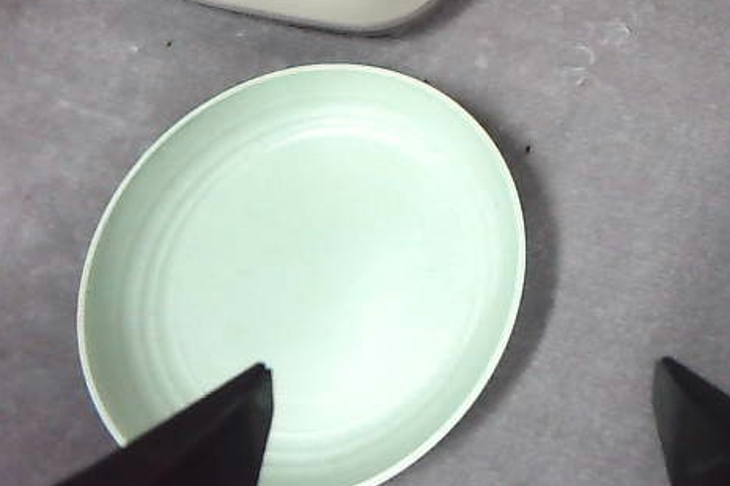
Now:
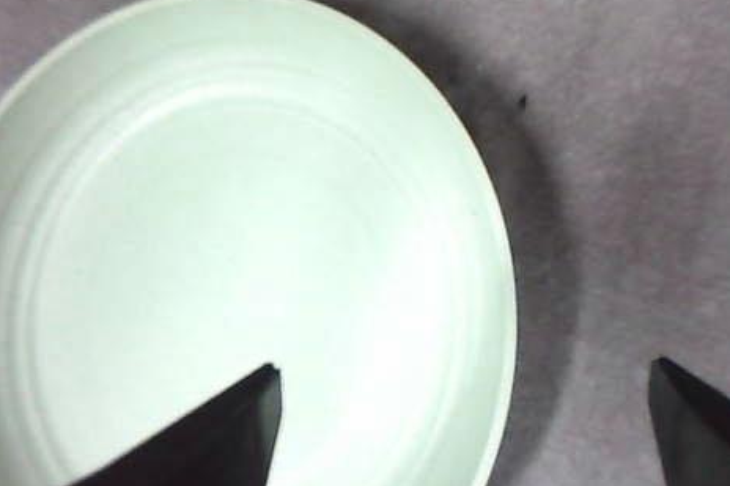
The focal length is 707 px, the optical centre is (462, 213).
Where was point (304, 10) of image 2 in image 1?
[395, 79]
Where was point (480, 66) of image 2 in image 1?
[501, 128]
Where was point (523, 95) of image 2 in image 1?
[528, 145]
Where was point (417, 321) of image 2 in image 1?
[452, 279]
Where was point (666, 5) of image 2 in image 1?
[618, 97]
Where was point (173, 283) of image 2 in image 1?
[276, 255]
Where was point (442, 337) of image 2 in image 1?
[469, 288]
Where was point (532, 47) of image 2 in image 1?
[535, 117]
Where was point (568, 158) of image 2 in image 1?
[556, 182]
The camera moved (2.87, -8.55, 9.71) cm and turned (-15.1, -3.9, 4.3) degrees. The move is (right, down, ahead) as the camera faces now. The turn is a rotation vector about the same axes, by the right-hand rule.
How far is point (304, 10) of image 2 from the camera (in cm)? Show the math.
Same point in image 1: (395, 79)
Lens distortion: small
Corrected for the turn = (395, 79) rotated by (15.1, 3.9, -4.3) degrees = (422, -124)
Parallax in y = -124 − 10 = -134 px
Pixels from centre = -124 − 213 = -337 px
Depth = (focal length × move down − pixels from centre × move ahead) ÷ parallax = (707 × (-8.55) − (-337) × 9.71) ÷ (-134) = (-6044.85 − (-3272.27)) ÷ (-134) = -2772.58 ÷ (-134) = 20.7 cm
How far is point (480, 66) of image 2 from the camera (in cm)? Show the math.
Same point in image 1: (501, 128)
Lens distortion: small
Corrected for the turn = (501, 128) rotated by (15.1, 3.9, -4.3) degrees = (540, -78)
Parallax in y = -78 − 66 = -144 px
Pixels from centre = -78 − 213 = -291 px
Depth = (focal length × move down − pixels from centre × move ahead) ÷ parallax = (707 × (-8.55) − (-291) × 9.71) ÷ (-144) = (-6044.85 − (-2825.61)) ÷ (-144) = -3219.24 ÷ (-144) = 22.4 cm
